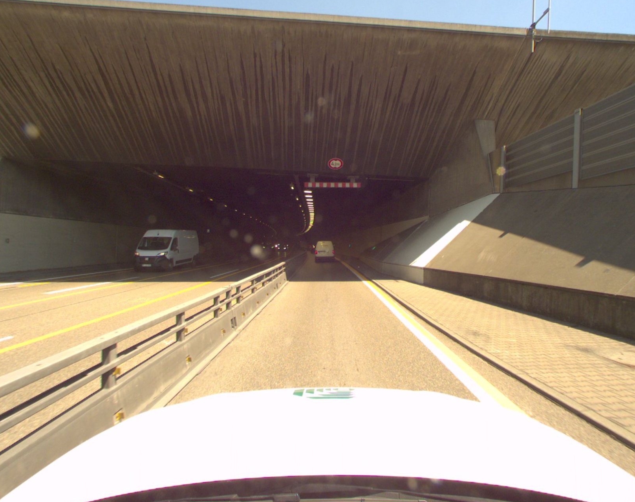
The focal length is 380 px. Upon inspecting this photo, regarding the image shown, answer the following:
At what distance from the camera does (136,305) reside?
10064 mm

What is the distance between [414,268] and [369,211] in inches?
848

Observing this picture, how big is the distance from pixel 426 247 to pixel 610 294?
372 inches

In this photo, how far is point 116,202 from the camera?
1164 inches

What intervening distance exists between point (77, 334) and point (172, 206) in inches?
1389

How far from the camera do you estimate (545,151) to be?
40.0 feet

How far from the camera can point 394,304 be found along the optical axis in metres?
9.94

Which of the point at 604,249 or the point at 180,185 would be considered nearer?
the point at 604,249

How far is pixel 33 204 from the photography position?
21.0 meters

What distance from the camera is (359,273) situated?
1971 centimetres

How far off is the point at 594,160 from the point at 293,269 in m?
13.5

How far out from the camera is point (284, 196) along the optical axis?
93.8 ft

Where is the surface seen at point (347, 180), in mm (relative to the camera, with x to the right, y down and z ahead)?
(1601, -3765, 20384)

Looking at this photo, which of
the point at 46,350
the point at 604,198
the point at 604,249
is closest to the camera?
the point at 46,350

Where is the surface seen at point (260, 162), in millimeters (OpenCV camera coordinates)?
(-2833, -4351, 18738)

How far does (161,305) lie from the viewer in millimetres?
10100

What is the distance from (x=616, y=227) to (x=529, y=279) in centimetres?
198

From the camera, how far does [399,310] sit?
8.99 metres

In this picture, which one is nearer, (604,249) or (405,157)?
(604,249)

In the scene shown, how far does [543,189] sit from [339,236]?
50691mm

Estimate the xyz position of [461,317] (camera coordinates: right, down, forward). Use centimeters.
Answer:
(297, 136, 788)

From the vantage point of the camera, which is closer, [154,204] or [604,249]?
[604,249]

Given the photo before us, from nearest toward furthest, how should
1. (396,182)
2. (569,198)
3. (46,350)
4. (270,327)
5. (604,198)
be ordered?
(46,350)
(270,327)
(604,198)
(569,198)
(396,182)
